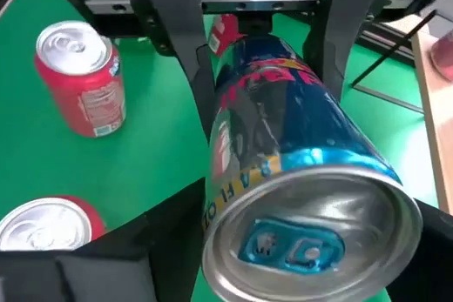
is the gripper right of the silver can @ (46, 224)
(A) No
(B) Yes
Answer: B
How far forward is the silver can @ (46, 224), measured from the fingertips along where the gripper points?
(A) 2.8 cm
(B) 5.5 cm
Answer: B
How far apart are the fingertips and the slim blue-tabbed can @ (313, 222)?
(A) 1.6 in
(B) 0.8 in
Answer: A
